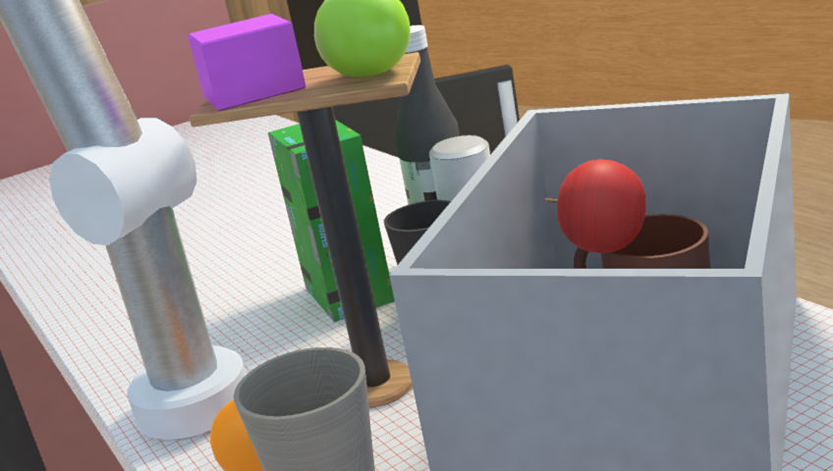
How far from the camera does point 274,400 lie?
0.632m

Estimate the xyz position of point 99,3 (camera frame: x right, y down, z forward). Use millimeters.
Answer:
(-503, -369, 1593)

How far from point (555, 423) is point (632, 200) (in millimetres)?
189

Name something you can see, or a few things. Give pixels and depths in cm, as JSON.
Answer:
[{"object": "block", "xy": [247, 61], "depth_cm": 66.2}]

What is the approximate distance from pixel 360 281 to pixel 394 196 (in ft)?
1.479

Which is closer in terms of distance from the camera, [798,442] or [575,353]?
[575,353]

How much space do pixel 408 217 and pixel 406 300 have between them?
310mm

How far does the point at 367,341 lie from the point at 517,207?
153 millimetres

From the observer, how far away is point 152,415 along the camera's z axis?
0.761 m

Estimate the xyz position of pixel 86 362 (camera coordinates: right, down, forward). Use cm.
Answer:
(-30.4, 11.7, 92.4)

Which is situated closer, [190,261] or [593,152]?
[593,152]

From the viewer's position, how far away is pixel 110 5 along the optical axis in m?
1.602

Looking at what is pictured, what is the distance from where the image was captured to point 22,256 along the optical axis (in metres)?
1.226

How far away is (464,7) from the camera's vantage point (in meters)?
4.782

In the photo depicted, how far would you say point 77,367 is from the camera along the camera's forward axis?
0.918m

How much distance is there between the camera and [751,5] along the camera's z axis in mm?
3872

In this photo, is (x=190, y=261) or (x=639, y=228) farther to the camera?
(x=190, y=261)

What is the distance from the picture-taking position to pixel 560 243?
851 millimetres
